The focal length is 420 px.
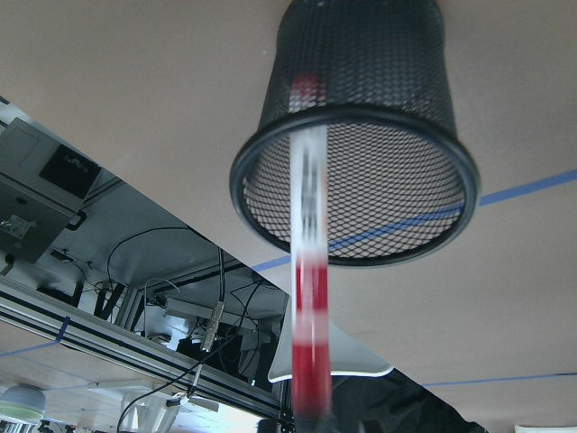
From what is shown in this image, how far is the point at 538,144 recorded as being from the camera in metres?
0.249

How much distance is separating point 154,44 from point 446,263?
0.287m

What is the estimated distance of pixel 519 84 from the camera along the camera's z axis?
21.9cm

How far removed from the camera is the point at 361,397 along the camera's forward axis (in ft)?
3.103

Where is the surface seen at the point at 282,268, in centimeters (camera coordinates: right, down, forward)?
(-0.6, 4.9, 41.0)

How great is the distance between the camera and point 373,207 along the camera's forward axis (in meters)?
0.204

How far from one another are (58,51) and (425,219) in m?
0.222

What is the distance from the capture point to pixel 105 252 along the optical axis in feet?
6.590

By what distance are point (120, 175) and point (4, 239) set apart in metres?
1.507

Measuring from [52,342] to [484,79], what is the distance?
90.4 centimetres

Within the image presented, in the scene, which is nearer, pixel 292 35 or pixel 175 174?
pixel 292 35

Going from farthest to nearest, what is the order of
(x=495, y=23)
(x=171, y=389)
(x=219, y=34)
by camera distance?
(x=171, y=389) → (x=219, y=34) → (x=495, y=23)

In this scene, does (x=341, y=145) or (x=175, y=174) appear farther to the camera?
(x=175, y=174)

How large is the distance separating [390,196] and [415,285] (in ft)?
0.751

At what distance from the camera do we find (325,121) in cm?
12.6

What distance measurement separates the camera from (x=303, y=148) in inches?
5.07

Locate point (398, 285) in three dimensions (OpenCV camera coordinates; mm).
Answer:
(107, 66, 410)

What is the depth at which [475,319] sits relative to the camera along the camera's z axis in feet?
1.474

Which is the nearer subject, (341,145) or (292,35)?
(292,35)

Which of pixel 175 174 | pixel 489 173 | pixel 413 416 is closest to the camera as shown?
pixel 489 173

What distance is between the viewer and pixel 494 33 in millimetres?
199

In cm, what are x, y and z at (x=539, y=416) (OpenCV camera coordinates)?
(43.5, 34.4, 72.2)

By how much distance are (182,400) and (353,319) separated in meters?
0.742
